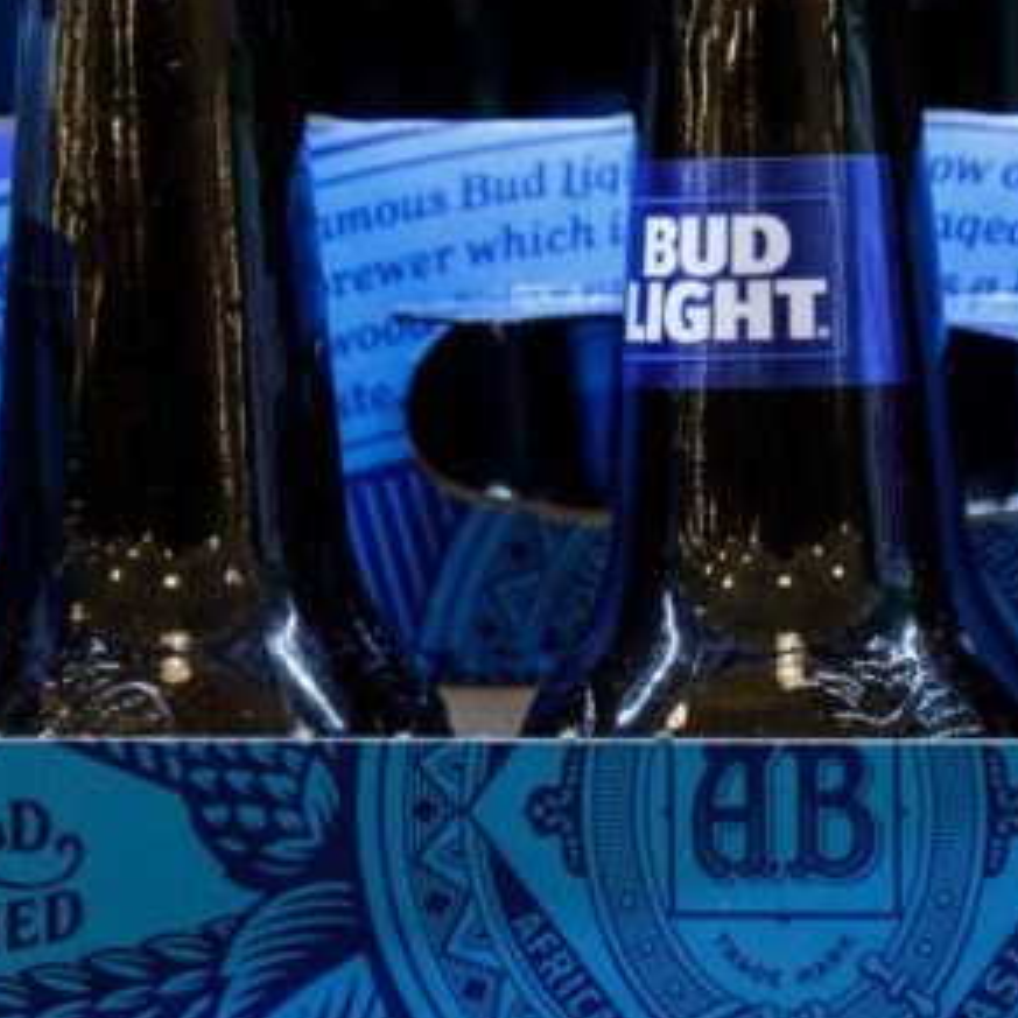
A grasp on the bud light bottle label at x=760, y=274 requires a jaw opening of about 26 mm.
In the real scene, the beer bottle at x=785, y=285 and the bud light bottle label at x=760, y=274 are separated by 3 mm, point to point.
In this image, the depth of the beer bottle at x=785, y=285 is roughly 537 mm.
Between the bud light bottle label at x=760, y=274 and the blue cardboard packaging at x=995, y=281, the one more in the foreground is the bud light bottle label.
